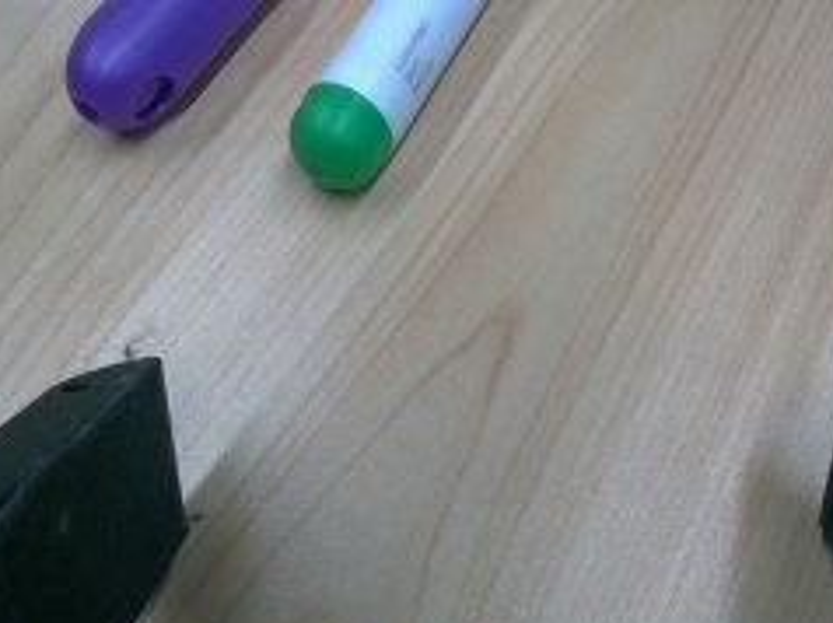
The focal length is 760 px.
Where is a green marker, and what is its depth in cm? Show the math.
Position in the image: (383, 89)
Edges: (335, 52), (421, 106)
Apparent size = sqrt((421 - 335)^2 + (106 - 52)^2) = 102 px
Actual size: about 1.5 cm
Distance from the camera = focal length * actual size / apparent size = 760 * 1.5 / 102 = 11.2 cm
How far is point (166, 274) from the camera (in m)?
0.113
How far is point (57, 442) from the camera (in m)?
0.063
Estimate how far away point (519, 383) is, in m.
0.107
